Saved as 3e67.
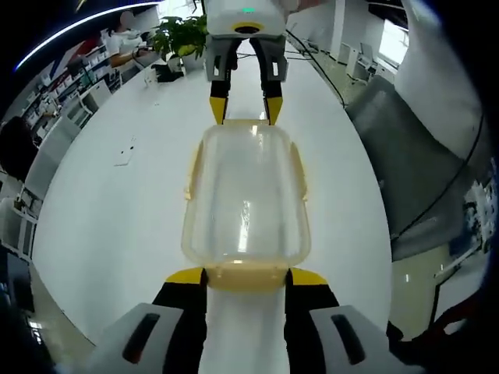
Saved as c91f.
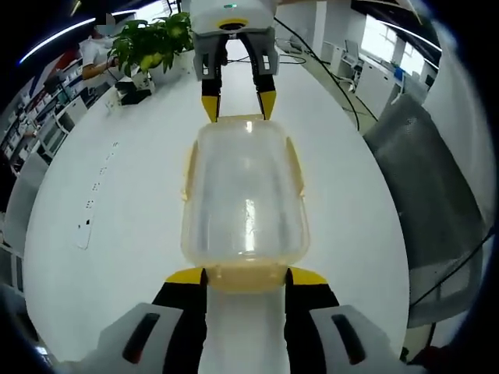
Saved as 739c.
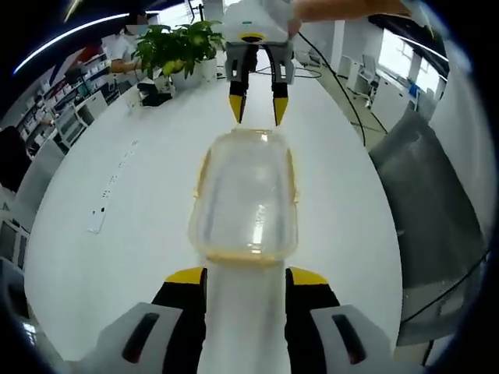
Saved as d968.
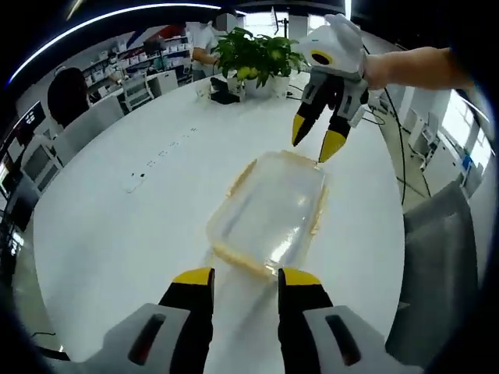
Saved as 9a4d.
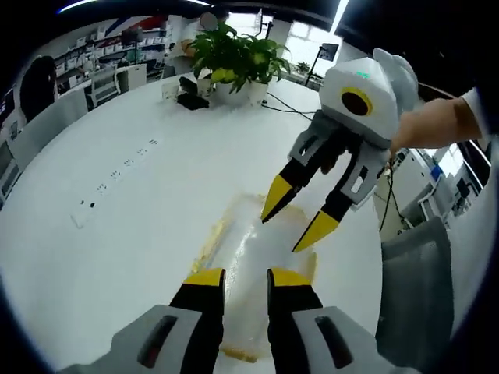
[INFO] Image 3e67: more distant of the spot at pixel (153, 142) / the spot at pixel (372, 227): The spot at pixel (153, 142).
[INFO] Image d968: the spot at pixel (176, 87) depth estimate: 2.498 m.
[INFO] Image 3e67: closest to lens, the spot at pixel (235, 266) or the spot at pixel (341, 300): The spot at pixel (235, 266).
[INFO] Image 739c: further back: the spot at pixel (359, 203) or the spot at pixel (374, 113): The spot at pixel (374, 113).
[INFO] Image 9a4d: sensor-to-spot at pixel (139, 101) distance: 0.507 m.
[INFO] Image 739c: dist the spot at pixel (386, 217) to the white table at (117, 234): 0.496 m.
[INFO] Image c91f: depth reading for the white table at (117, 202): 0.223 m.
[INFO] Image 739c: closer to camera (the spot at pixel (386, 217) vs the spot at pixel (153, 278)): The spot at pixel (153, 278).
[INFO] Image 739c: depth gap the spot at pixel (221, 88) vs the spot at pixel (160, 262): 0.310 m.
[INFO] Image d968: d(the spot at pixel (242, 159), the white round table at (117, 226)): 0.299 m.
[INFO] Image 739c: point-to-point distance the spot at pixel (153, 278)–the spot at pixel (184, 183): 0.169 m.
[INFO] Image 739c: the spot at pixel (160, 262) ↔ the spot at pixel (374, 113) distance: 3.171 m.
